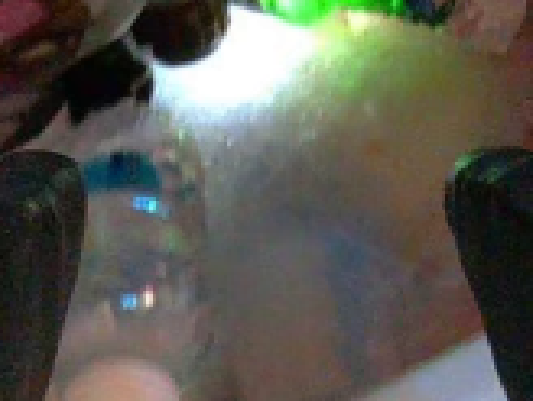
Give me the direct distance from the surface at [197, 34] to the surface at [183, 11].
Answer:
I get 1.9 cm.
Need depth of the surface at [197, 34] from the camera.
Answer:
Approximately 37.7 cm.
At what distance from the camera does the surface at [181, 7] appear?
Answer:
I'd say 36.1 cm.
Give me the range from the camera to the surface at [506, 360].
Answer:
Roughly 9.1 cm.
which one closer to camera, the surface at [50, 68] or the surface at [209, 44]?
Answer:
The surface at [50, 68] sits closer.
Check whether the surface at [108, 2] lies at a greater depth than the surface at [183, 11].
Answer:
nope
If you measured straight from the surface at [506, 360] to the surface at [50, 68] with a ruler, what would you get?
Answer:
It comes to 27.7 cm.
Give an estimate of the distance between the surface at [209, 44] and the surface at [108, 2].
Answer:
roughly 9.0 cm
